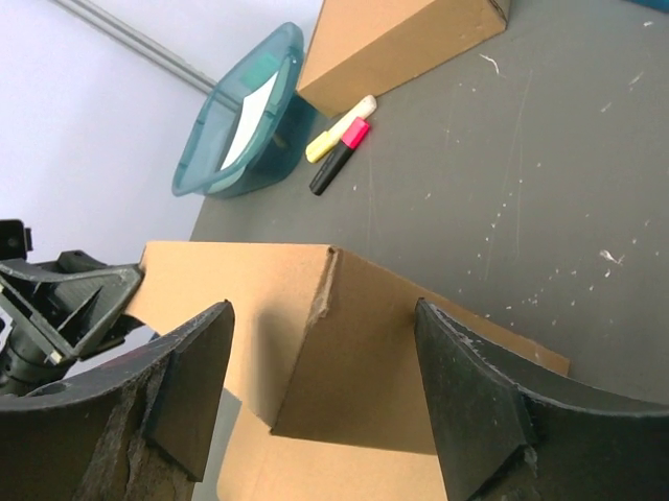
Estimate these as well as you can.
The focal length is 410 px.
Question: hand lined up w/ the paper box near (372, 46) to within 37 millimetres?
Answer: Nope.

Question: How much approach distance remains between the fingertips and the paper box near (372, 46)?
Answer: The paper box near (372, 46) is 35.9 centimetres ahead.

